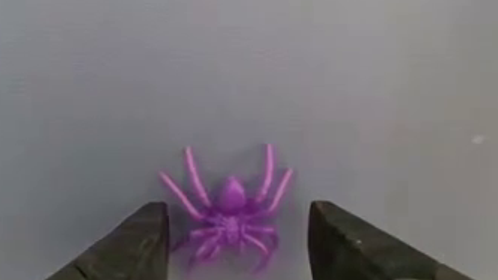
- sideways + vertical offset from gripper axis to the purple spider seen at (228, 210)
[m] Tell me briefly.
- Adjust 0.002 m to the left and 0.005 m up.
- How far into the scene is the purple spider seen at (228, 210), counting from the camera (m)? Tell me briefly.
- Around 0.108 m.
